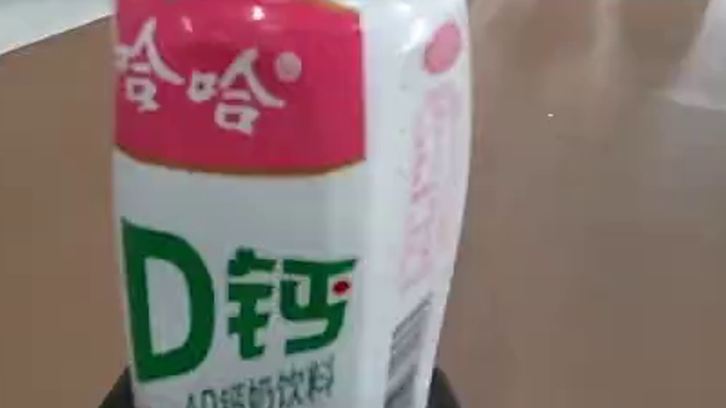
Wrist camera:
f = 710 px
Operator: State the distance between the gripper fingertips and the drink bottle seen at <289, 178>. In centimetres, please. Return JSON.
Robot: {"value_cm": 8.7}
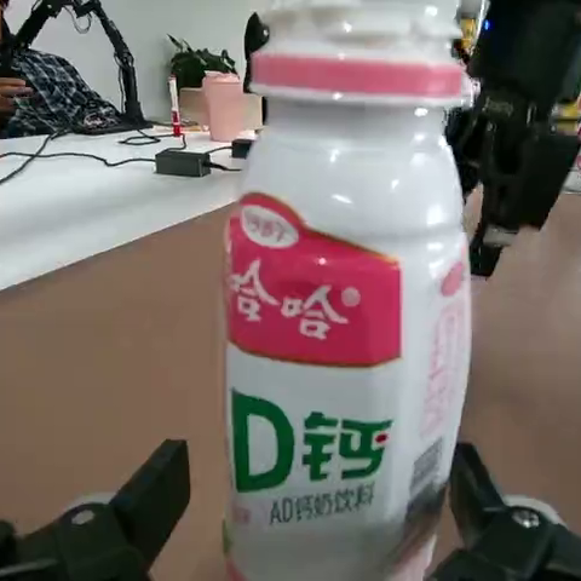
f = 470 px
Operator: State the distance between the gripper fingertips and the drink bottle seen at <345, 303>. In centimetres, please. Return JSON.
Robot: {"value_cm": 8.9}
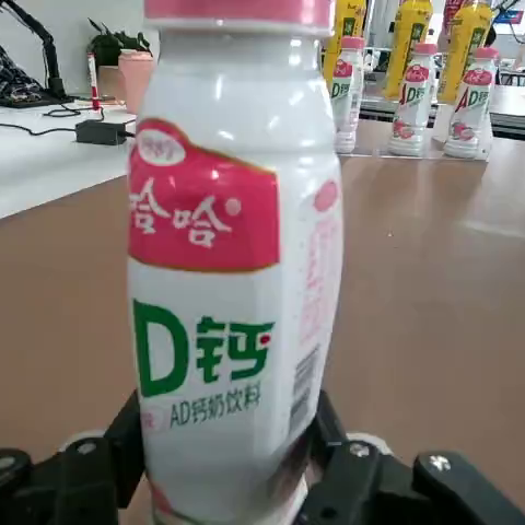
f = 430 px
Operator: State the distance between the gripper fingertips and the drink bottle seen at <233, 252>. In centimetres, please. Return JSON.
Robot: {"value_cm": 9.4}
